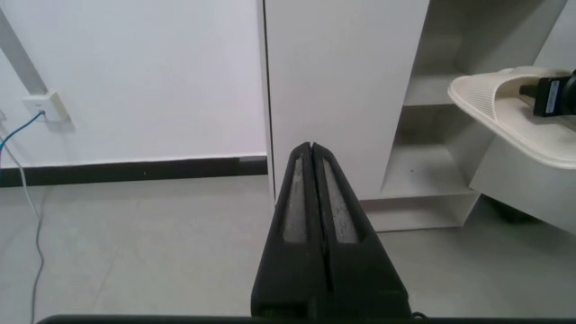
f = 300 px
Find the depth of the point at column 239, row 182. About 84.0 centimeters
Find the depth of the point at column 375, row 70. About 45.6 centimeters
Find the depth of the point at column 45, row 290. About 62.7 centimeters
